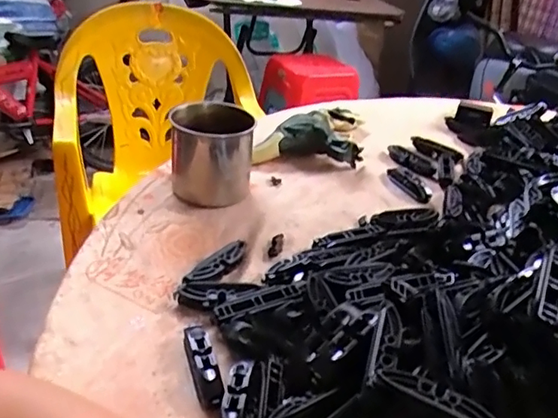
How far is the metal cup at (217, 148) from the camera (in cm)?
61.3
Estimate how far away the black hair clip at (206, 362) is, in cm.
38.8
